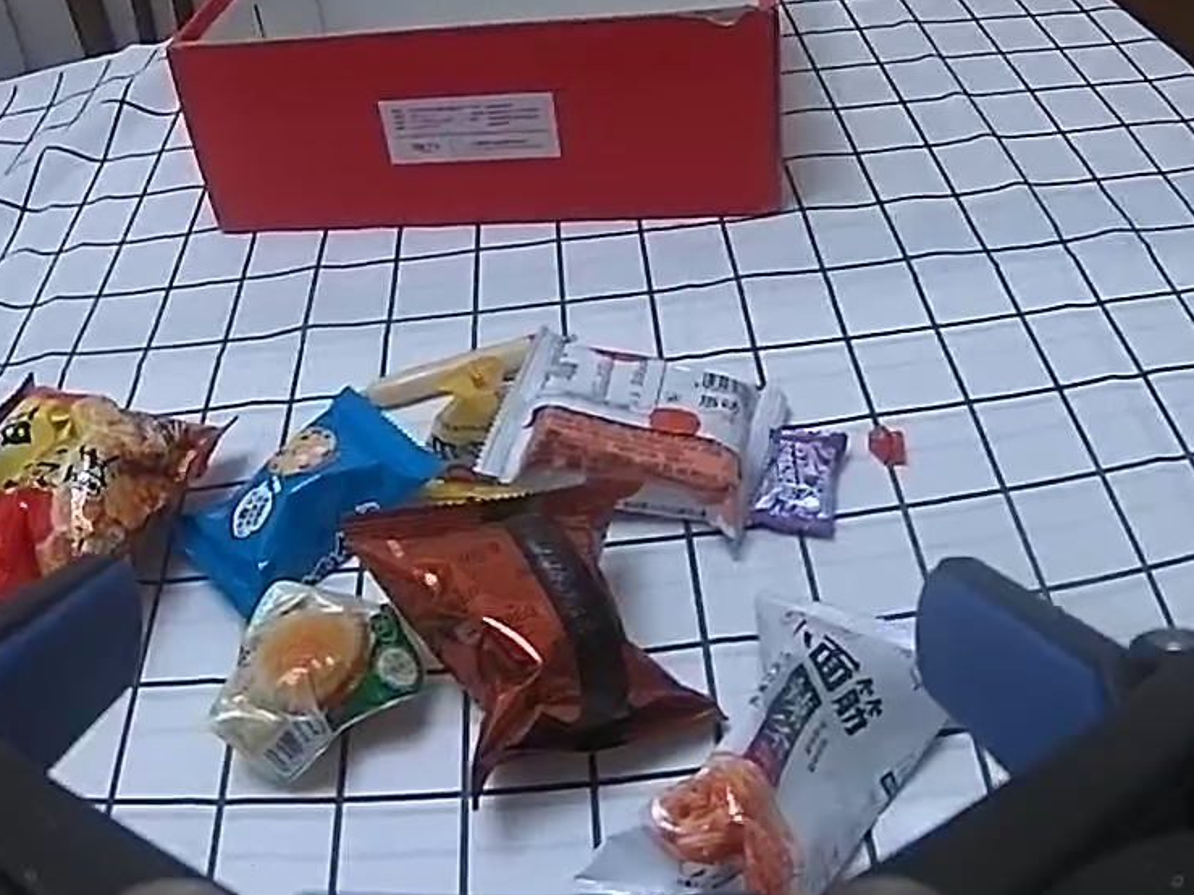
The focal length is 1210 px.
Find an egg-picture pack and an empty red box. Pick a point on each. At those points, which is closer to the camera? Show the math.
Egg-picture pack: pixel (315, 677), depth ~ 34.2 cm
Empty red box: pixel (490, 131), depth ~ 54.8 cm
Compare the depths: 34.2 < 54.8
Answer: egg-picture pack
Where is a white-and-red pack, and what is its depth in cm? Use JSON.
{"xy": [643, 436], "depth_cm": 40.6}
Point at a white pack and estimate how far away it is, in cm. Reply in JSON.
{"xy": [779, 761], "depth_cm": 28.7}
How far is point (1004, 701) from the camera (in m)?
0.107
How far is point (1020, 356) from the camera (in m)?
0.461
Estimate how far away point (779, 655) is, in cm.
32.8
